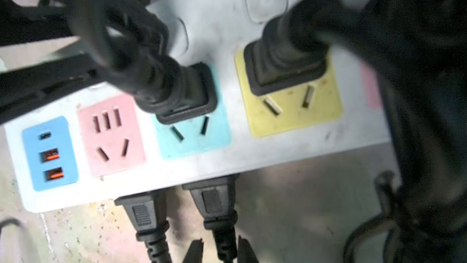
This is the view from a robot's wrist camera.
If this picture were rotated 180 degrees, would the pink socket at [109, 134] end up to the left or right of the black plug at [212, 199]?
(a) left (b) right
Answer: b
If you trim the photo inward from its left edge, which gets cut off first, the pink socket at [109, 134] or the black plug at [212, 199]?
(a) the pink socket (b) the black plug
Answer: a
